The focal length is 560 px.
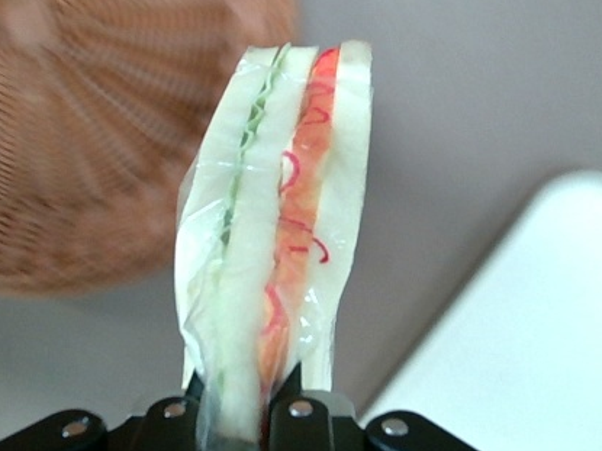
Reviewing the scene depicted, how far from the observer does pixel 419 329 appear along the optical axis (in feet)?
1.23

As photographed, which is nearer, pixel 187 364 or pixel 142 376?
pixel 187 364

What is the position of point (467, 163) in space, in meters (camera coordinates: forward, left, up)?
(0.333, -0.099, 0.037)

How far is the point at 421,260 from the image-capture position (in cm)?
35.6

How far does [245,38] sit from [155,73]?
2.20 inches

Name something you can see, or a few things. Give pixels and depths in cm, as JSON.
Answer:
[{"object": "sandwich", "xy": [282, 219], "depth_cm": 13.9}, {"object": "round wicker basket", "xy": [18, 63], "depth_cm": 30.8}]

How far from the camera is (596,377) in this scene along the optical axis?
0.38 m

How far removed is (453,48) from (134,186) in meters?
0.20

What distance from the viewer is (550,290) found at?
35.6 centimetres

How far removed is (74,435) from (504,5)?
0.29 meters

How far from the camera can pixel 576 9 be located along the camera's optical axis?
0.983 feet

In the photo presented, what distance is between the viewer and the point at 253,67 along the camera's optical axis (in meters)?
0.17

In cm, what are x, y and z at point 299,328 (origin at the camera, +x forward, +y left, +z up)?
(13.3, 0.0, -2.4)

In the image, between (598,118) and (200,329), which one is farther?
(598,118)

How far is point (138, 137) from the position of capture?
1.049 feet

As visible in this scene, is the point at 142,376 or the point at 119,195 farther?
the point at 142,376

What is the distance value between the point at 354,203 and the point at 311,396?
0.159 ft

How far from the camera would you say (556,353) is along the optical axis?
37.1cm
